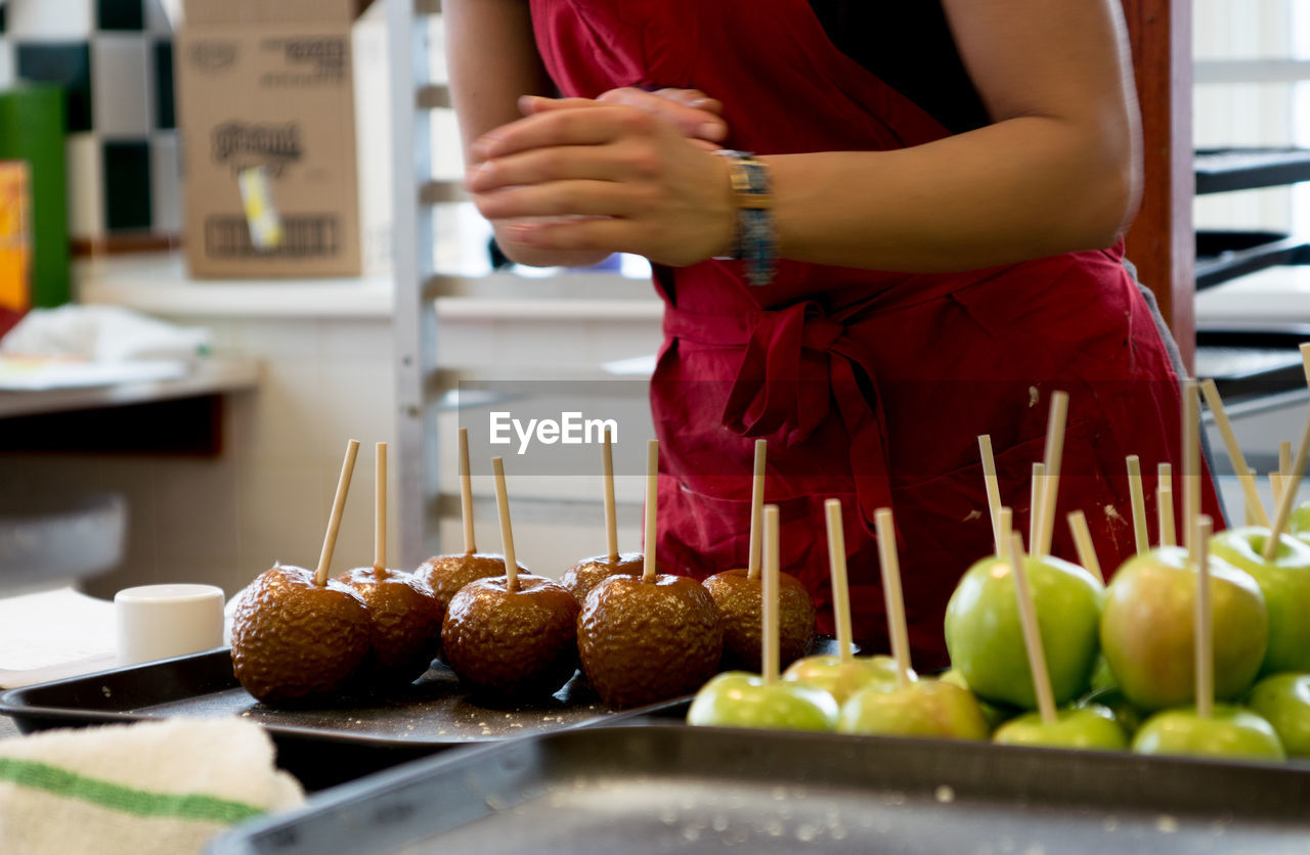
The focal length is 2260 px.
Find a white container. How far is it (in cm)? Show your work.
Pixel: (167, 621)
Edges: (117, 630), (221, 612)
Apparent size = √((221 − 117)² + (630 − 612)²) = 106 px
True size ≈ 7.2 cm
Depth = focal length × true size ÷ apparent size = 2260 × 7.2 ÷ 106 = 153.5 cm
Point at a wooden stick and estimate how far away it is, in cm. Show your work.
Pixel: (1204, 621)
Edges: (1202, 516), (1204, 718)
Apparent size = √((1204 − 1202)² + (718 − 516)²) = 202 px
True size ≈ 9.4 cm
Depth = focal length × true size ÷ apparent size = 2260 × 9.4 ÷ 202 = 105.2 cm
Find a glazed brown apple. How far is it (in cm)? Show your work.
Pixel: (649, 638)
Edges: (578, 653), (721, 625)
Apparent size = √((721 − 578)² + (653 − 625)²) = 146 px
True size ≈ 8.6 cm
Depth = focal length × true size ÷ apparent size = 2260 × 8.6 ÷ 146 = 133.1 cm
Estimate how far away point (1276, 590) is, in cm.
113.7
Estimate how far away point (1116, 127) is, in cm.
142.6
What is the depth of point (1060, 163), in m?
1.41
